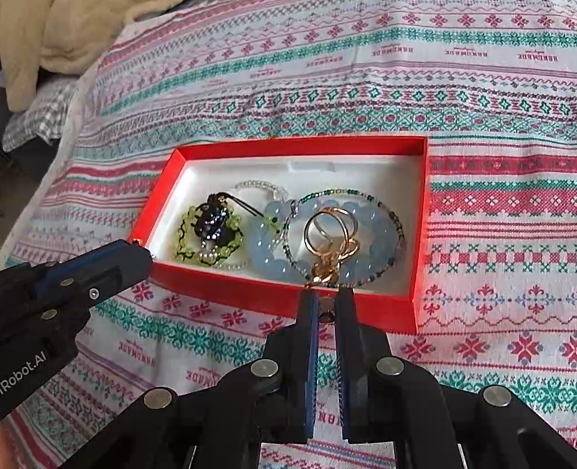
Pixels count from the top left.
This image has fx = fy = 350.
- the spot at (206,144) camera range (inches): 9.3
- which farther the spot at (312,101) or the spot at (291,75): spot at (291,75)
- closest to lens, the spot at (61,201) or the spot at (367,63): spot at (367,63)
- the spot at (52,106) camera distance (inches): 30.5
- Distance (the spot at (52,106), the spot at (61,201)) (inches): 25.2
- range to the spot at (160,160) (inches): 13.3
